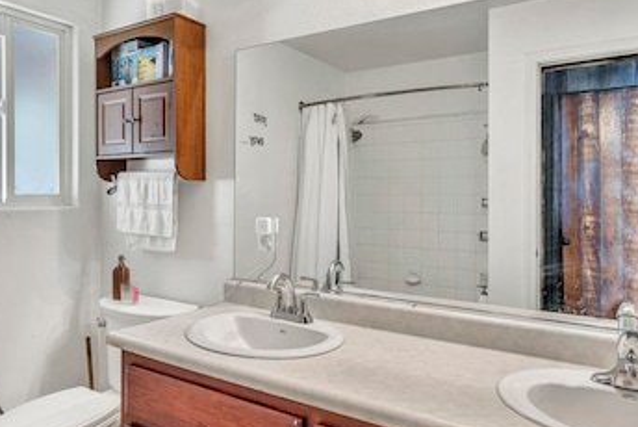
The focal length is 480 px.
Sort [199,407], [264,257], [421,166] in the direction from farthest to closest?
1. [264,257]
2. [421,166]
3. [199,407]

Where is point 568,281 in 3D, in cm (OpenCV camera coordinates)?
(70, 19, 141)

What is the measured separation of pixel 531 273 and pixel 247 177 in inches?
45.3

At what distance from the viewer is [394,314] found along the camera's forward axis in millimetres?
1634

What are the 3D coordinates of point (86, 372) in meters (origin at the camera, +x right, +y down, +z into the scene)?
(-1.24, 0.84, 2.51)

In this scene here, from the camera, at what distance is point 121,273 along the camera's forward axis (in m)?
2.36

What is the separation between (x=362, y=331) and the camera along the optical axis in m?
1.64

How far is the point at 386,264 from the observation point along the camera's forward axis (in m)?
1.69

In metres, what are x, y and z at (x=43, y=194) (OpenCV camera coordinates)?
(-1.40, -0.10, 2.40)

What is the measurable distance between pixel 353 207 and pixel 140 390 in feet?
3.08

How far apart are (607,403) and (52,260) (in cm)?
232

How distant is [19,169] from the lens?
2297mm

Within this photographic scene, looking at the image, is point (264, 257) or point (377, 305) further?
point (264, 257)

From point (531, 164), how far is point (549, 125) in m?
0.12

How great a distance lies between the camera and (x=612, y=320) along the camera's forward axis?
4.40 ft

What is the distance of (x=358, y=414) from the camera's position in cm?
108

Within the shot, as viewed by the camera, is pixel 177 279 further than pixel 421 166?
Yes

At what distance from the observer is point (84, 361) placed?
2506 mm

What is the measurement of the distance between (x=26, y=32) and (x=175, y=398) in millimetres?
1978

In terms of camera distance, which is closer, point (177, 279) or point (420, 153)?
point (420, 153)

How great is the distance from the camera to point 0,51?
2198mm

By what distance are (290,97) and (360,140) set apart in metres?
0.37

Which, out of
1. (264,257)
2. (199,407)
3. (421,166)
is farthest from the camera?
(264,257)
